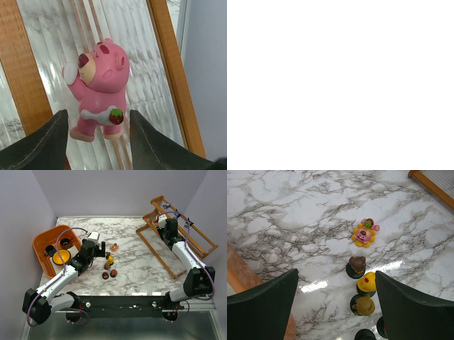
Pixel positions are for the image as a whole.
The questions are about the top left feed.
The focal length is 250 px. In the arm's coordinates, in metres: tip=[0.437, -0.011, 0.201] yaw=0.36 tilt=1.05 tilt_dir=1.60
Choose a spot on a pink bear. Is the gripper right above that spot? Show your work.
Pink bear: pixel (97, 89)
Where the gripper would land: (98, 116)
Offset right in the picture ≈ -0.002 m
Offset up in the picture ≈ 0.016 m
Picture right, in the arm's axes = (cos(yaw), sin(yaw)) = (cos(0.36), sin(0.36)) = (0.936, 0.352)
Picture up, in the arm's axes = (-sin(yaw), cos(yaw)) = (-0.352, 0.936)
Move = offset right * picture right + offset up * picture up = -0.002 * (0.936, 0.352) + 0.016 * (-0.352, 0.936) = (-0.008, 0.014) m
Target = tip + move = (0.437, -0.011) + (-0.008, 0.014) = (0.429, 0.003) m
Length of the move = sqrt((-0.008)^2 + 0.014^2) = 0.016 m
Lined up (within 0.02 m)? 0.016 < 0.02, so yes
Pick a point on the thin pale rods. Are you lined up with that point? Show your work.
Thin pale rods: pixel (91, 4)
Where the gripper would land: (98, 116)
Offset right in the picture ≈ 0.079 m (as if seen from straight overhead; perspective puts the point's pixel left of the landing spot)
Offset up in the picture ≈ 0.149 m
Picture right, in the arm's axes = (cos(yaw), sin(yaw)) = (cos(0.36), sin(0.36)) = (0.936, 0.352)
Picture up, in the arm's axes = (-sin(yaw), cos(yaw)) = (-0.352, 0.936)
Move = offset right * picture right + offset up * picture up = 0.079 * (0.936, 0.352) + 0.149 * (-0.352, 0.936) = (0.021, 0.167) m
Target = tip + move = (0.437, -0.011) + (0.021, 0.167) = (0.458, 0.156) m
Length of the move = sqrt(0.021^2 + 0.167^2) = 0.168 m
Lined up (within 0.02 m)? 0.168 >= 0.02, so no
